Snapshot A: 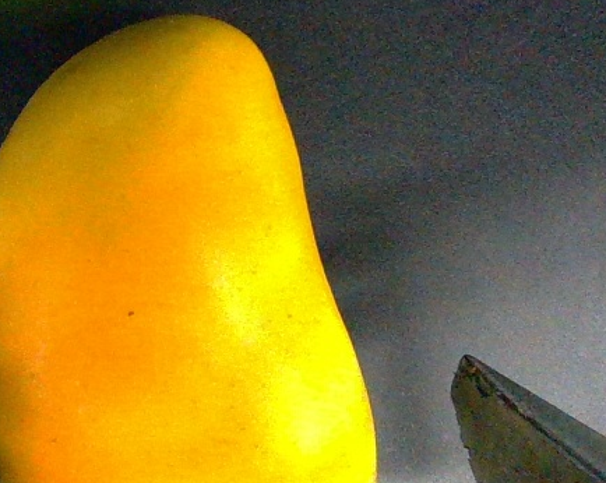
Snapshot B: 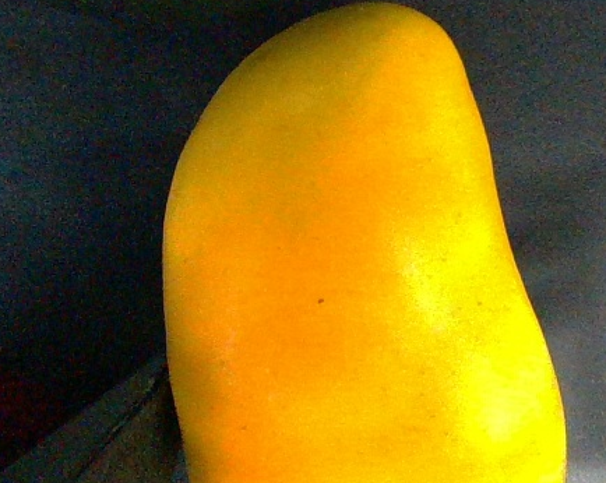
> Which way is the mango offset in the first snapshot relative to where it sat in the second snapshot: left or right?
Left
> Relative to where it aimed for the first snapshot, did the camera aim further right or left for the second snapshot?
Left
